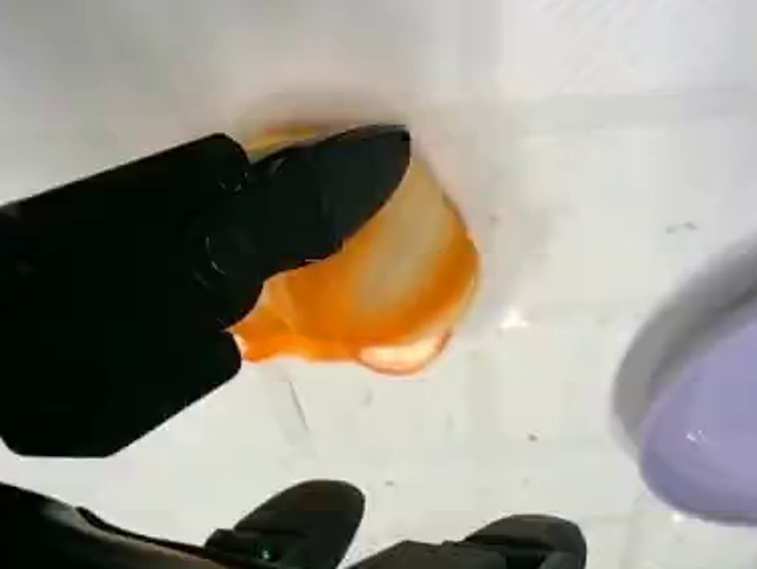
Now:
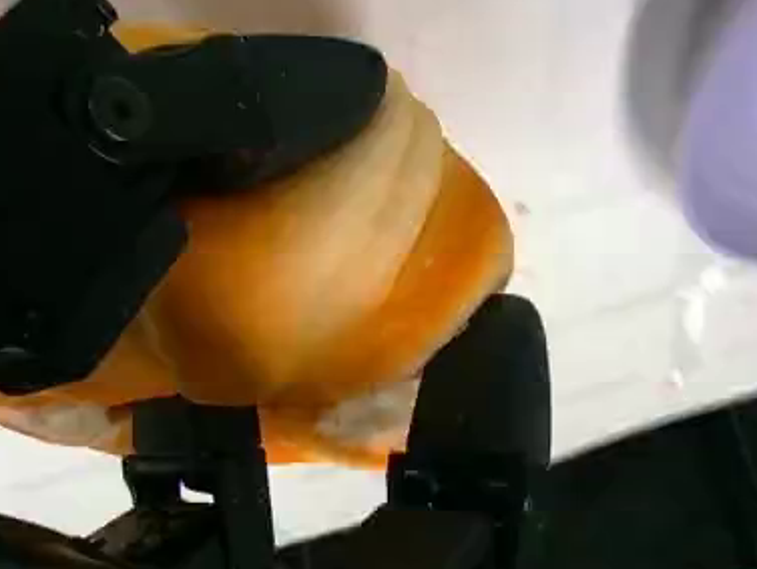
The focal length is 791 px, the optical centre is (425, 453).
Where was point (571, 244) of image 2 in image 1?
[561, 470]
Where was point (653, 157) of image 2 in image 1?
[626, 428]
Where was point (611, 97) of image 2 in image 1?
[605, 388]
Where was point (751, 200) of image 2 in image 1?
[687, 469]
